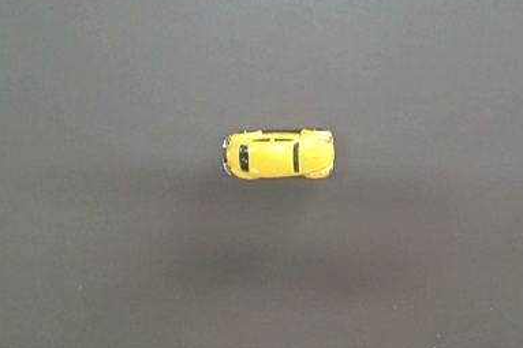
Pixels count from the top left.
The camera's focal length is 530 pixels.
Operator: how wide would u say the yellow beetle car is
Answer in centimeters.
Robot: 4.6 centimeters
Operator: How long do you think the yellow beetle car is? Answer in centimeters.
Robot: 10.8 centimeters
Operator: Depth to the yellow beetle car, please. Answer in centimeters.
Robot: 50.8 centimeters
